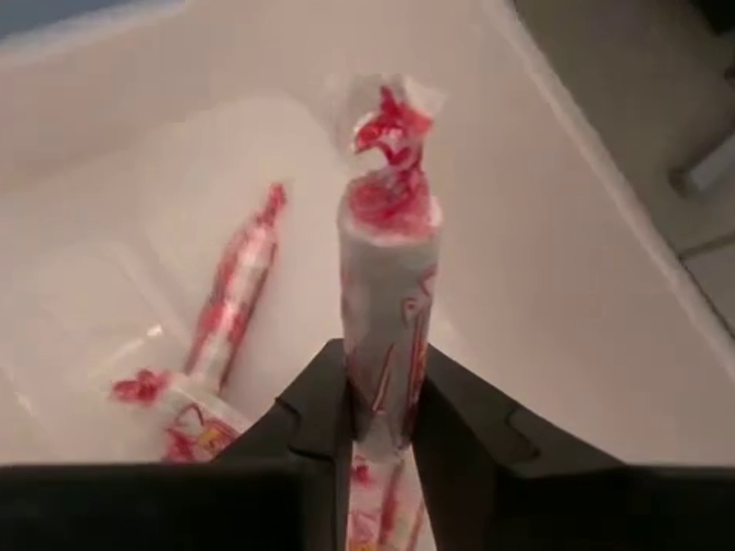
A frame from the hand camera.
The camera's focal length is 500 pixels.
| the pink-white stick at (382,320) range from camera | 70 mm |
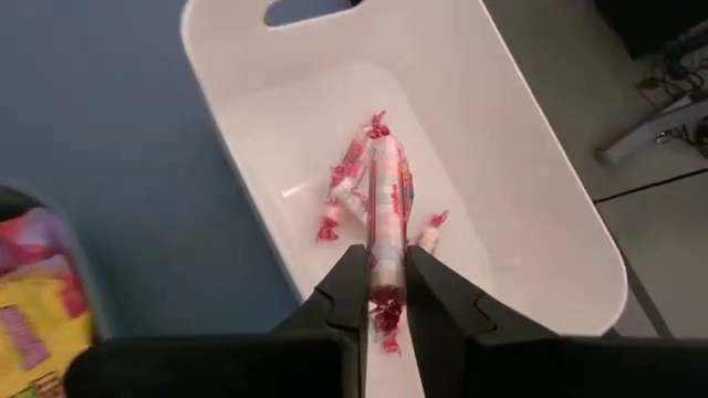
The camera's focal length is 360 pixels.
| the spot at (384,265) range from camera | 100 mm |
